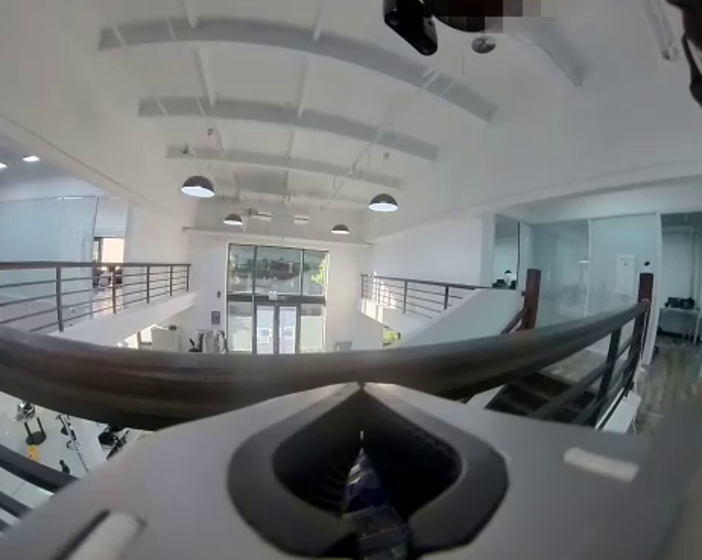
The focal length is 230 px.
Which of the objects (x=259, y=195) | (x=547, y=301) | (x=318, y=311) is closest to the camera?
(x=547, y=301)

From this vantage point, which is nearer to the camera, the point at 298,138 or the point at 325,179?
the point at 298,138

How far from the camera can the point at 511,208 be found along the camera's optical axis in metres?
2.330

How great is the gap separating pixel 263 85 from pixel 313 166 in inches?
68.78

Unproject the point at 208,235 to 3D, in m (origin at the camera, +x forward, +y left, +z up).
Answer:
(5.212, 3.539, 1.089)

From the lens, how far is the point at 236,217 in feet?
14.461

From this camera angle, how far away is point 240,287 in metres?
5.587

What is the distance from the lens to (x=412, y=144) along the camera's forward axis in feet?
10.267

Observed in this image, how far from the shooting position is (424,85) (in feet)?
4.734

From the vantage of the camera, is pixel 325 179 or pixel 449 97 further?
pixel 325 179

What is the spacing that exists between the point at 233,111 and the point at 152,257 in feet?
10.057

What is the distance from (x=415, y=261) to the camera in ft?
13.603

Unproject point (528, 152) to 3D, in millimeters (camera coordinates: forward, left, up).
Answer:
(1830, -1830, 1343)

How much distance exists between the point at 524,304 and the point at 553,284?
172.2 cm

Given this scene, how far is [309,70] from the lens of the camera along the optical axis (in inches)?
75.18

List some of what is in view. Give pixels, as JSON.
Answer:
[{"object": "rail", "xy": [257, 378]}]

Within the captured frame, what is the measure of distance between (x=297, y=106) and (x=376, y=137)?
1.093 metres

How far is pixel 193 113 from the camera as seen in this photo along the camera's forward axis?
2246mm
